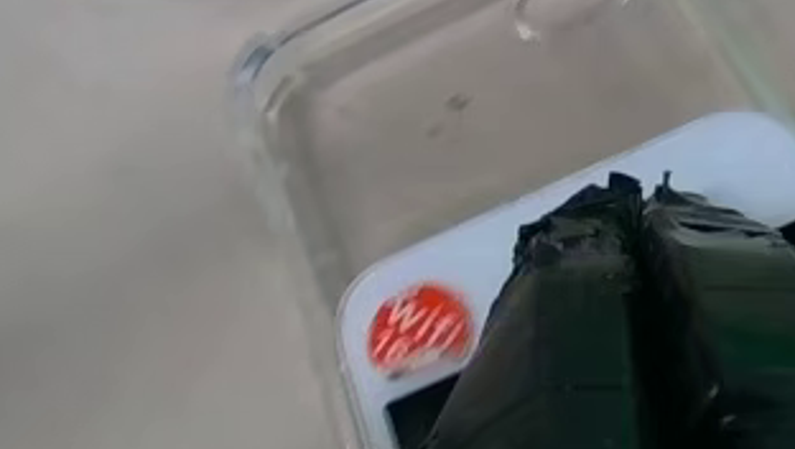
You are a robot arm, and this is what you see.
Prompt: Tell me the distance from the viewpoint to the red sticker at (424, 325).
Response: Roughly 10.5cm

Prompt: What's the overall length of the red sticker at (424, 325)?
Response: Roughly 1.1cm

